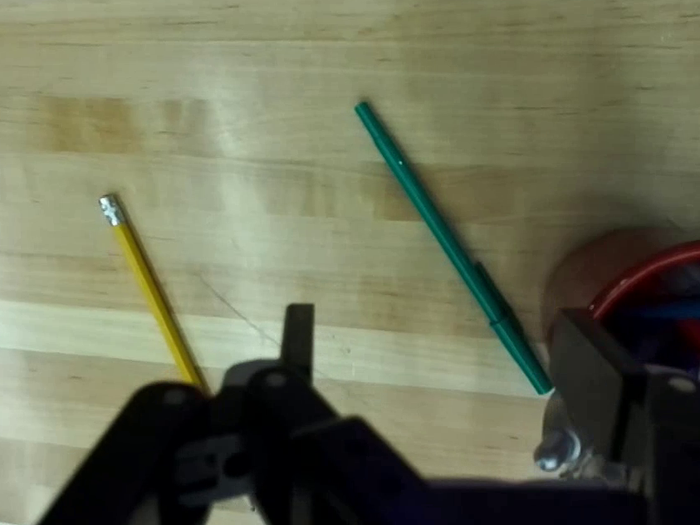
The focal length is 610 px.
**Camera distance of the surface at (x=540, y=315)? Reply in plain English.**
Seen from the camera, the surface at (x=540, y=315) lies at a depth of 11.0 in.

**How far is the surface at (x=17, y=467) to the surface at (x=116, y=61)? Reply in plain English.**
The direct distance between the surface at (x=17, y=467) and the surface at (x=116, y=61) works out to 9.1 in.

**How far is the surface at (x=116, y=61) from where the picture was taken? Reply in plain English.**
Seen from the camera, the surface at (x=116, y=61) lies at a depth of 11.3 in.

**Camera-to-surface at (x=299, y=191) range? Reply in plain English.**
The surface at (x=299, y=191) appears at a camera distance of 11.2 in.

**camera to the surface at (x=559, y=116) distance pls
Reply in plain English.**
From the lens, the surface at (x=559, y=116) is about 10.4 in away.

